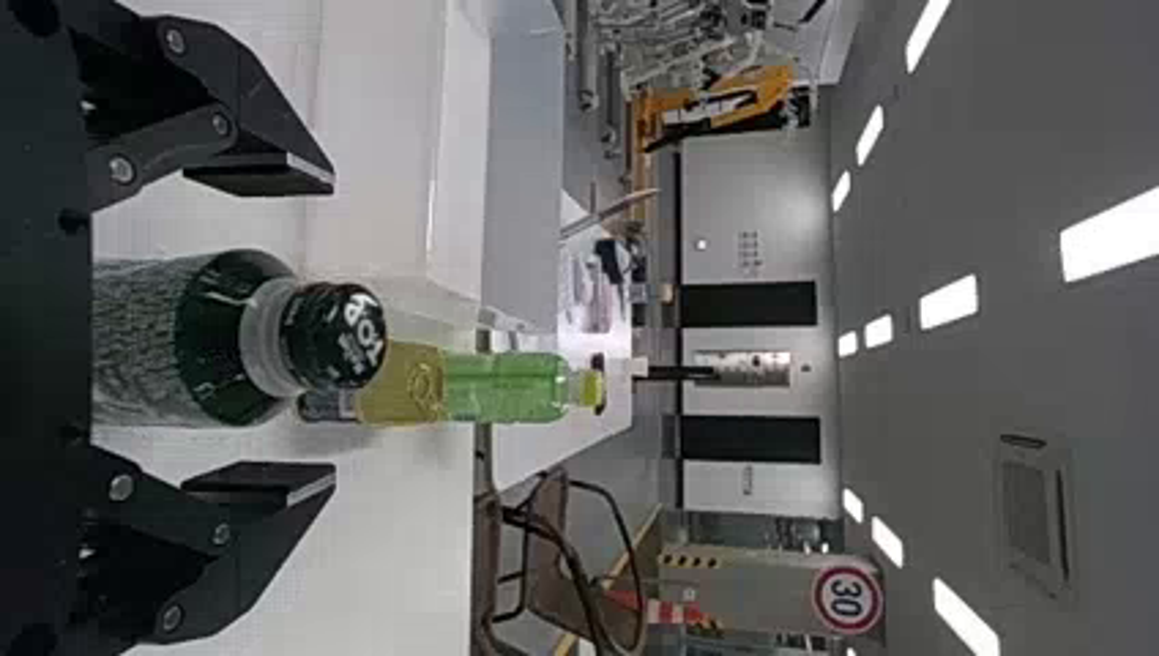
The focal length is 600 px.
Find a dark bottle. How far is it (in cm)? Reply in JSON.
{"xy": [222, 334], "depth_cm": 19.1}
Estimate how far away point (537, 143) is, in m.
0.62
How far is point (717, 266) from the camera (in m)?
7.59
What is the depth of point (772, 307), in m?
7.42
